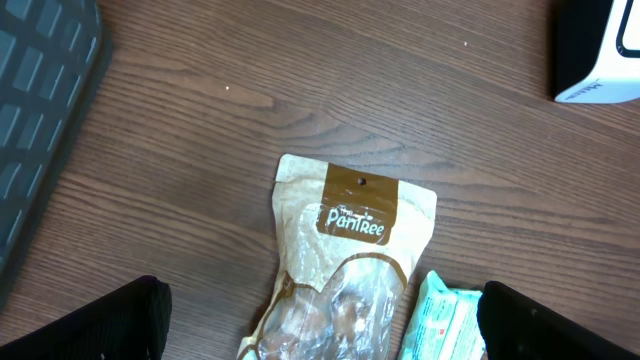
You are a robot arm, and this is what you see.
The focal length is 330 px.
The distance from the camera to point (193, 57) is 29.9 centimeters.
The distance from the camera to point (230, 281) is 29.6 centimeters.
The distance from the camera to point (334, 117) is 31.0 centimeters.
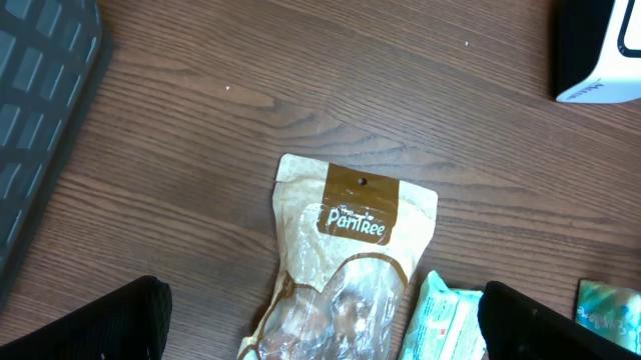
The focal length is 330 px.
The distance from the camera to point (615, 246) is 33.5 centimeters.
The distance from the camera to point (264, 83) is 30.5 centimeters.
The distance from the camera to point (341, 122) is 31.0 centimeters.
